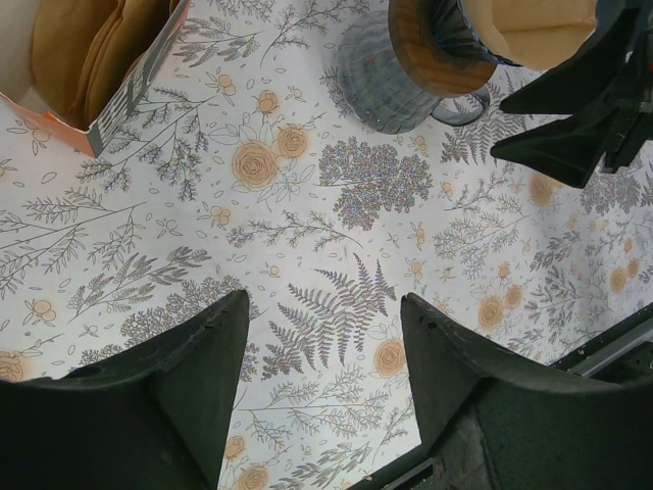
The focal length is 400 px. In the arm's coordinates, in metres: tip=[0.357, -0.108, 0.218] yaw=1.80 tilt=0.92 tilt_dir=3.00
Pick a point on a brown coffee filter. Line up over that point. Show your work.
Brown coffee filter: at (66, 25)
Spot straight below the gripper: (220, 263)
Offset right in the image ≈ -0.102 m
Offset up in the image ≈ 0.146 m
Image right, in the arm's axes = (cos(yaw), sin(yaw)) = (cos(1.80), sin(1.80)) = (-0.227, 0.974)
Image up, in the arm's axes = (-sin(yaw), cos(yaw)) = (-0.974, -0.227)
Move = offset right × image right + offset up × image up = -0.102 × (-0.227, 0.974) + 0.146 × (-0.974, -0.227) = (-0.119, -0.132) m
Goal = tip + move = (0.357, -0.108) + (-0.119, -0.132) = (0.238, -0.240) m
Distance to move = √((-0.119)² + (-0.132)²) = 0.178 m
Lined up before moving (within 0.02 m)? 0.178 ≥ 0.02, so no
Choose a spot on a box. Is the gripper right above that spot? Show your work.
Box: at (18, 92)
Spot straight below the gripper: (220, 263)
Offset right in the image ≈ -0.133 m
Offset up in the image ≈ 0.114 m
Image right, in the arm's axes = (cos(yaw), sin(yaw)) = (cos(1.80), sin(1.80)) = (-0.227, 0.974)
Image up, in the arm's axes = (-sin(yaw), cos(yaw)) = (-0.974, -0.227)
Move = offset right × image right + offset up × image up = -0.133 × (-0.227, 0.974) + 0.114 × (-0.974, -0.227) = (-0.081, -0.155) m
Goal = tip + move = (0.357, -0.108) + (-0.081, -0.155) = (0.276, -0.263) m
Distance to move = √((-0.081)² + (-0.155)²) = 0.175 m
Lined up (within 0.02 m)? 0.175 ≥ 0.02, so no
